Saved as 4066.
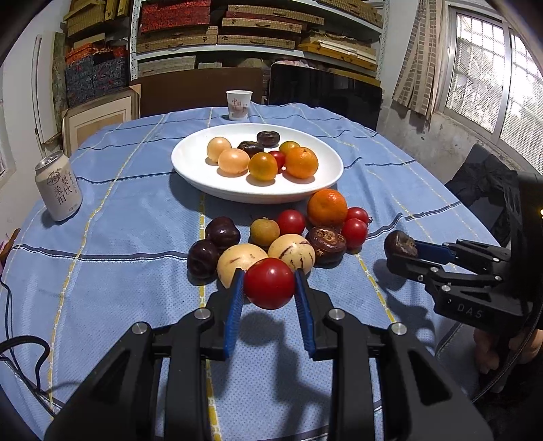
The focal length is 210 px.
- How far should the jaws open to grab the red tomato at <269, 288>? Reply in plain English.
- About 0.029 m, judging by the image.
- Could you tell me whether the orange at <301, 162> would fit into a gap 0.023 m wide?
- Nope.
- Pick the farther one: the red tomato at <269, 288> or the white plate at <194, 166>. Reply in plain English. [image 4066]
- That would be the white plate.
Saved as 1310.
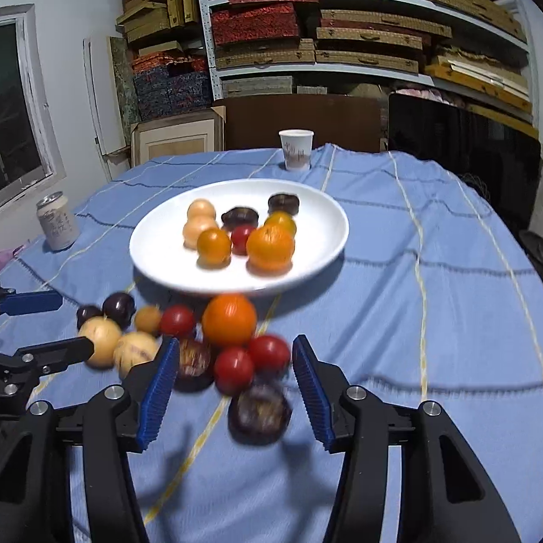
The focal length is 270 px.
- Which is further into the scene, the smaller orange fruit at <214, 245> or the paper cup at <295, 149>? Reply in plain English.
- Looks like the paper cup.
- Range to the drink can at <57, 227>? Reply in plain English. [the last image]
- 0.367 m.
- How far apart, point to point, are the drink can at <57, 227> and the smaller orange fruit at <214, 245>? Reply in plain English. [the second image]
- About 0.293 m apart.
